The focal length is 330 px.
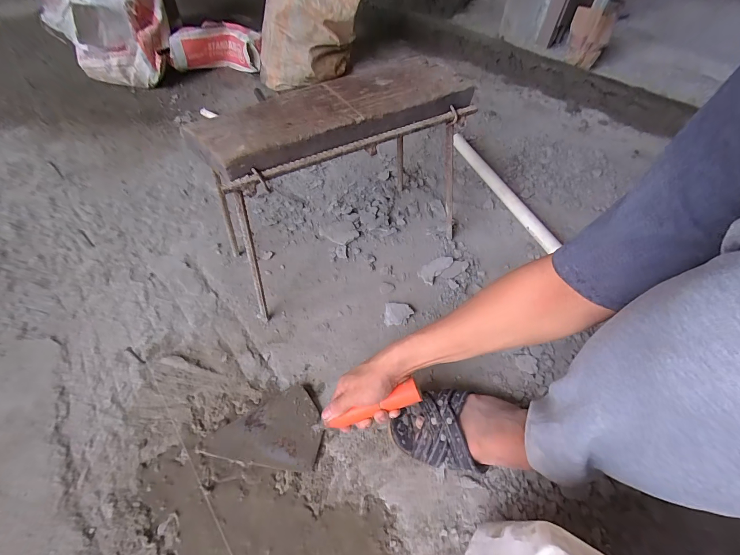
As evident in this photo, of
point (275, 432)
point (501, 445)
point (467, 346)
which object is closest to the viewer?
point (467, 346)

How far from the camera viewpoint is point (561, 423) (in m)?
0.299

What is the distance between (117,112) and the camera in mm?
1039

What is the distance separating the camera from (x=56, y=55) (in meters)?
1.222

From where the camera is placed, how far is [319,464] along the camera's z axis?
475 millimetres

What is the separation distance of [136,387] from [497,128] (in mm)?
1139

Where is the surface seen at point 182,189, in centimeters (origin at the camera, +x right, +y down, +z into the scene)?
(-47.1, -22.3, 83.7)

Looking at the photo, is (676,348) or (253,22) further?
(253,22)

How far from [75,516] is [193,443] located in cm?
14.8

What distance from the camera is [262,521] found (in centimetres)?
43.0

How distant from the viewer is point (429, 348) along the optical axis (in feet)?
1.297

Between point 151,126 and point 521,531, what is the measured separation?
1246 mm

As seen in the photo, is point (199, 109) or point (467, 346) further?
point (199, 109)

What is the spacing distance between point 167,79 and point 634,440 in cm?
144.6

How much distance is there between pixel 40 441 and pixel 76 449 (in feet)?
0.185

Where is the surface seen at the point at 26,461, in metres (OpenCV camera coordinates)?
(-0.474, 0.254, 0.459)

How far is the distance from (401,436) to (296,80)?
3.797ft

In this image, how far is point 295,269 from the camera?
2.186ft

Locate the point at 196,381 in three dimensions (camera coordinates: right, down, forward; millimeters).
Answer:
(-279, 167, 532)

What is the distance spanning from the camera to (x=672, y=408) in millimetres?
169

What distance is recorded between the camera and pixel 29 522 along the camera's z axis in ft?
1.361

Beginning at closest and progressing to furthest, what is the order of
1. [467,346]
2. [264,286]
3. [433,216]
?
[467,346], [264,286], [433,216]

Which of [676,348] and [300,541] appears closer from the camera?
[676,348]
